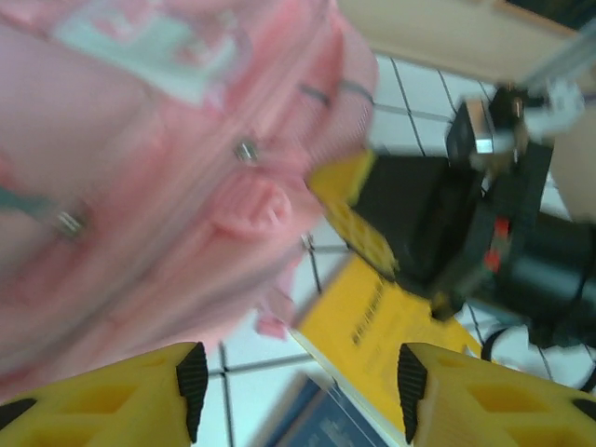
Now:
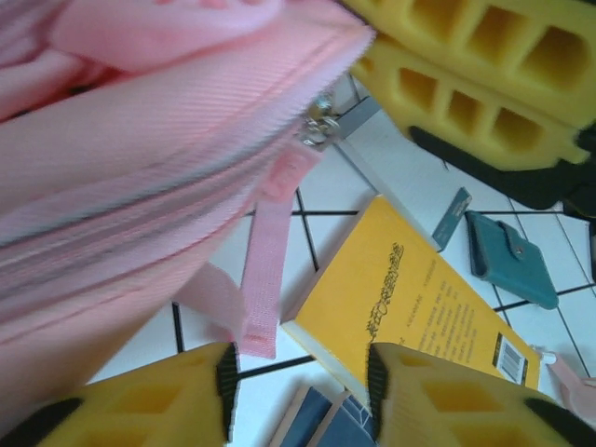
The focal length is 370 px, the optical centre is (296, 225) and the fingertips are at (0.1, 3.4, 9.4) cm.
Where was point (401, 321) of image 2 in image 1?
[380, 333]
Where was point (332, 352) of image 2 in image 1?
[324, 353]
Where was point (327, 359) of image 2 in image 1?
[320, 357]
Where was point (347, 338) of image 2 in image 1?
[336, 344]
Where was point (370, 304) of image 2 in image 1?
[355, 320]
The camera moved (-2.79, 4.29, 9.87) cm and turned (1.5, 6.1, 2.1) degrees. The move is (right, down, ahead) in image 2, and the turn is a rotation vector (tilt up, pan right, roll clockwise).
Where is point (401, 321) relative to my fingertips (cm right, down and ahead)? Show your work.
In image 1: (380, 333)
Lens distortion: small
Without the rotation = (380, 333) rotated by (-1.5, -6.1, -2.1) degrees = (344, 339)
Disparity in x = 344 - 401 = -57 px
Pixels from centre = 344 - 296 = 48 px
Depth = (focal length * move right - pixels from centre * move ahead) / disparity = (370 * (-2.79) - 48 * 9.87) / (-57) = (-1032.3 - 473.76) / (-57) = -1506.06 / (-57) = 26.4 cm
Right of the camera ~ 7.6 cm
Down from the camera ~ 6.9 cm
Offset = (right, down, depth) - fingertips = (7.6, 6.9, 26.4) - (0.1, 3.4, 9.4) = (7.5, 3.5, 17.0) cm
Between the fingers? no
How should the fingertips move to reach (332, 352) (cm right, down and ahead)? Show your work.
In image 1: (324, 353)
Lens distortion: small
Without the rotation = (324, 353) rotated by (-1.5, -6.1, -2.1) degrees = (290, 363)
Disparity in x = 290 - 332 = -42 px
Pixels from centre = 290 - 296 = -6 px
Depth = (focal length * move right - pixels from centre * move ahead) / disparity = (370 * (-2.79) - (-6) * 9.87) / (-42) = (-1032.3 - (-59.22)) / (-42) = -973.08 / (-42) = 23.2 cm
Right of the camera = (x - centre x) * depth / focal length = (332 - 296) * 23.2 / 370 = 2.3 cm
Down from the camera = (y - centre y) * depth / focal length = (352 - 225) * 23.2 / 370 = 8.0 cm
Offset = (right, down, depth) - fingertips = (2.3, 8.0, 23.2) - (0.1, 3.4, 9.4) = (2.2, 4.6, 13.8) cm
Between the fingers? no
